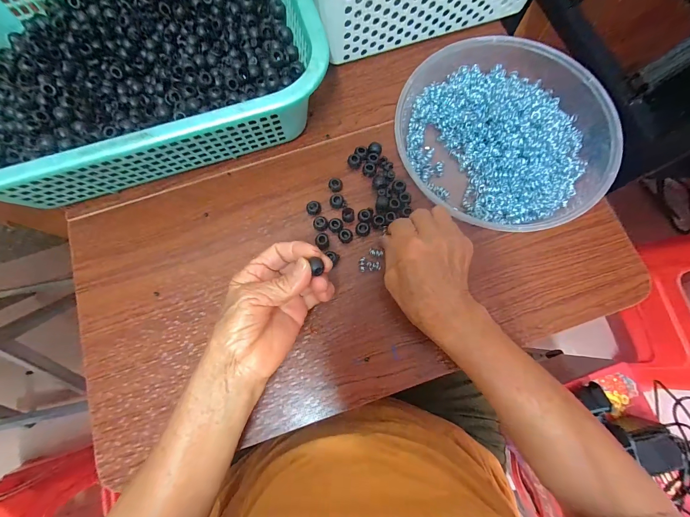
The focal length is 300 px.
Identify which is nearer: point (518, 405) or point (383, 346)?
point (518, 405)

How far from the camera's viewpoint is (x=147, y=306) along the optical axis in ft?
1.02

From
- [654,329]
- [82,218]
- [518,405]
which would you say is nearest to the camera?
[518,405]

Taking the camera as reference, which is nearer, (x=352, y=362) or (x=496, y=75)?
(x=352, y=362)

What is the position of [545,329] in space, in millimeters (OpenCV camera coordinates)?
(203, 72, 303)

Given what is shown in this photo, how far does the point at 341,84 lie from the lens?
0.38 m

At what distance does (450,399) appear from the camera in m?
0.42

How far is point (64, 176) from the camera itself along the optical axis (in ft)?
0.92

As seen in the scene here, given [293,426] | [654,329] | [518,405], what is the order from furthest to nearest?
1. [654,329]
2. [293,426]
3. [518,405]

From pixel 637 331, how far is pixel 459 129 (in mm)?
743

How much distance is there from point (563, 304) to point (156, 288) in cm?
42.4

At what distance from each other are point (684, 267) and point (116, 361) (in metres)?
0.96

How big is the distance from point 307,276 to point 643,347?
883 mm

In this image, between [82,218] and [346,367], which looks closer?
[346,367]

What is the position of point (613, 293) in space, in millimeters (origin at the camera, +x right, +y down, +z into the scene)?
(276, 37, 307)

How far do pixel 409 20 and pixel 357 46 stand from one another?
64 millimetres

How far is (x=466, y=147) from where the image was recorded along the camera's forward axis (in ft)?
1.10

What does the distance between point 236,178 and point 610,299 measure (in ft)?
1.39

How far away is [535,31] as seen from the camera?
643mm

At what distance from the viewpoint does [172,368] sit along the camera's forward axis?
0.30 meters

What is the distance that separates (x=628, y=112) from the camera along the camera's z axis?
0.40 m

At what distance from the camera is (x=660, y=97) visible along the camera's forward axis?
14.79 inches

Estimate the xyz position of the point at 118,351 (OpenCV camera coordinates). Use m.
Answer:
(-0.230, 0.094, 0.304)
